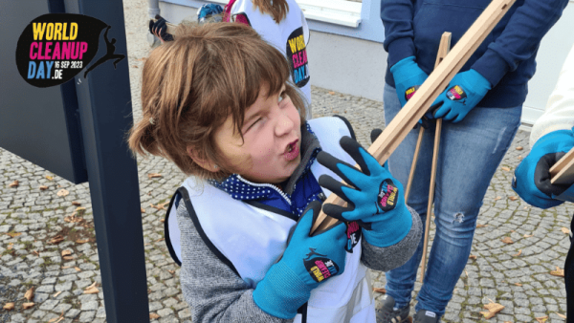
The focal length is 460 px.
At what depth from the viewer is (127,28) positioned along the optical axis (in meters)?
9.88

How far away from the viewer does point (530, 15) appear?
1881mm

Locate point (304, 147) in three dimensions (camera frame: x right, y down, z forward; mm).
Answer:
(50, -39, 1321)

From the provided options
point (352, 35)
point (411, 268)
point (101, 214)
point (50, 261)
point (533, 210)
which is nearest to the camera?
point (101, 214)

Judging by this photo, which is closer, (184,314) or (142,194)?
(184,314)

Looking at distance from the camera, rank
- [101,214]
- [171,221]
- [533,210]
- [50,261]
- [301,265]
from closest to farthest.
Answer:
[301,265]
[171,221]
[101,214]
[50,261]
[533,210]

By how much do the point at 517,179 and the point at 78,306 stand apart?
98.2 inches

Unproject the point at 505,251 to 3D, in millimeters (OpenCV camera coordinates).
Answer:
(1616, 668, 3430)

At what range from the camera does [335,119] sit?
1484 mm

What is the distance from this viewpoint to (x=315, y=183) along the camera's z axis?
135 centimetres

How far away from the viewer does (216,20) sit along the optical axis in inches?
87.4

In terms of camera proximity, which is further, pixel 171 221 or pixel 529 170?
pixel 529 170

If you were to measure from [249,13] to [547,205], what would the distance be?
1511mm

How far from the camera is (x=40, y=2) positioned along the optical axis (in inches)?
51.2

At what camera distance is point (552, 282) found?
3092 mm

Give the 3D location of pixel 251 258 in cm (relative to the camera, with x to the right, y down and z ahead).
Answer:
(-9, 25, 119)

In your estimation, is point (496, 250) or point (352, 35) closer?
point (496, 250)

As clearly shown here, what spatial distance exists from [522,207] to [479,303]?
60.7 inches

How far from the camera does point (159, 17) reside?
2.70 metres

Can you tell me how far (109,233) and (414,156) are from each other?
136 cm

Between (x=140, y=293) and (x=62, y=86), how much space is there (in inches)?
33.3

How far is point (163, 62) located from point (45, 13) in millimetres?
434

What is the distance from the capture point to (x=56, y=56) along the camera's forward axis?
1.37m
